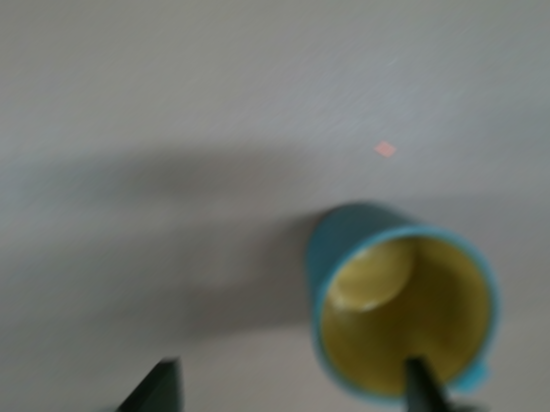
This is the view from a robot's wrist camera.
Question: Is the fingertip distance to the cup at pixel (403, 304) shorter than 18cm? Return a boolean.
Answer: true

